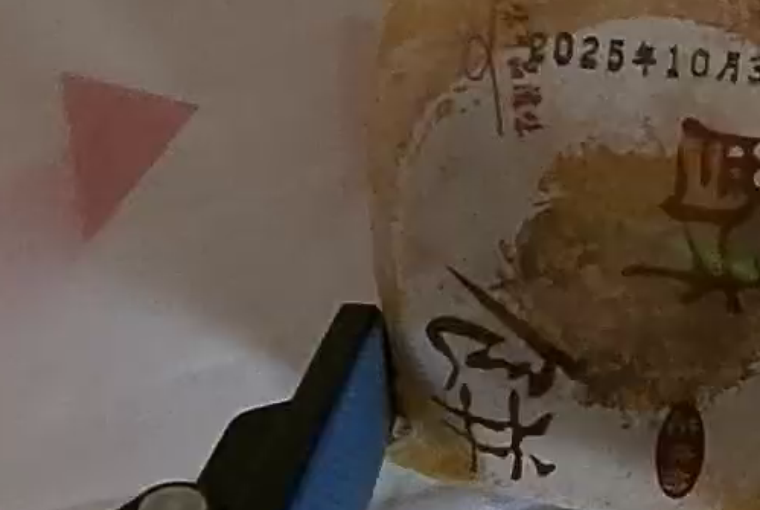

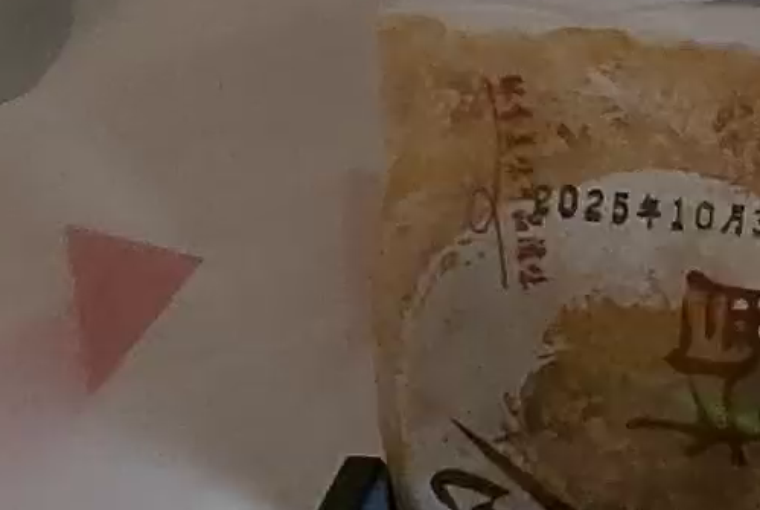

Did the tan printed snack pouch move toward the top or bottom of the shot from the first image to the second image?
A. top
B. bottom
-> B
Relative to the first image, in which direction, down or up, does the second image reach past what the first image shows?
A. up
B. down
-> A
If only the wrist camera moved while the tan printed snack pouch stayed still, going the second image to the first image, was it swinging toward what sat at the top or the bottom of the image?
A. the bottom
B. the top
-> A
